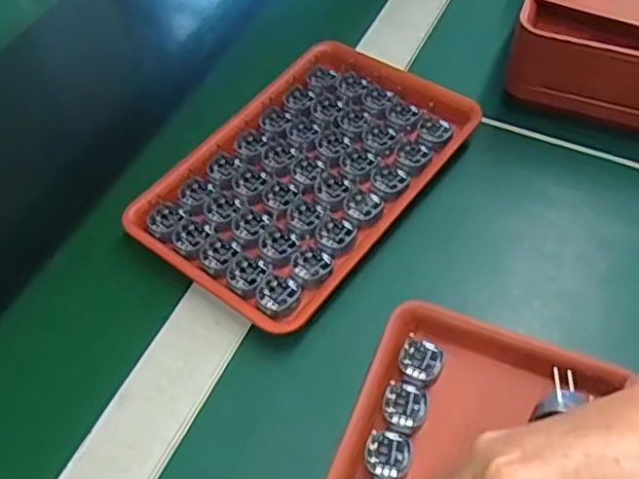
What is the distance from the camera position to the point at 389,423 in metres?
0.355

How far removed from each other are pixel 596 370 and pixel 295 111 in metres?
0.286

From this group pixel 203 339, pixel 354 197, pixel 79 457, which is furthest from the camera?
pixel 354 197

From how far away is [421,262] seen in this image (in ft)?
1.379

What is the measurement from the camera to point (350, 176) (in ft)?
1.492

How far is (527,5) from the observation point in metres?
0.446

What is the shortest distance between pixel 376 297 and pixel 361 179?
0.294ft

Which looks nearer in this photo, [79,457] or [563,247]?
[79,457]

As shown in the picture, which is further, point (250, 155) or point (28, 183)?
point (28, 183)

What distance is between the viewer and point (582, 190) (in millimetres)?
452

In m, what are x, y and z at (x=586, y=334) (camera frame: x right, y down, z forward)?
(0.166, 0.059, 0.392)

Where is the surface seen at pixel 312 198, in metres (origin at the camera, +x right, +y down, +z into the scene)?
(-0.005, -0.029, 0.448)

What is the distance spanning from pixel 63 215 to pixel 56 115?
0.162 metres

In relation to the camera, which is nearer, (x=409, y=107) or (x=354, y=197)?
(x=354, y=197)

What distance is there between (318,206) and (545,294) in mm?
161

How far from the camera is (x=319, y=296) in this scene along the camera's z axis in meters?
0.404

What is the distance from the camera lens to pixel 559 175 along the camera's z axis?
18.13 inches

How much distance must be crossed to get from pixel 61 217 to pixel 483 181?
2.533 feet

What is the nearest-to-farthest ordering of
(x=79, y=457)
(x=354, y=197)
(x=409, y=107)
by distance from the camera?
(x=79, y=457)
(x=354, y=197)
(x=409, y=107)

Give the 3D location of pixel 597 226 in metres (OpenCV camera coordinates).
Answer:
(0.191, -0.009, 0.433)

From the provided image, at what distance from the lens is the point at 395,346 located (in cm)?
37.8

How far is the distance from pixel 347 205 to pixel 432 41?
0.253 meters

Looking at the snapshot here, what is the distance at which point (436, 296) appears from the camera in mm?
410
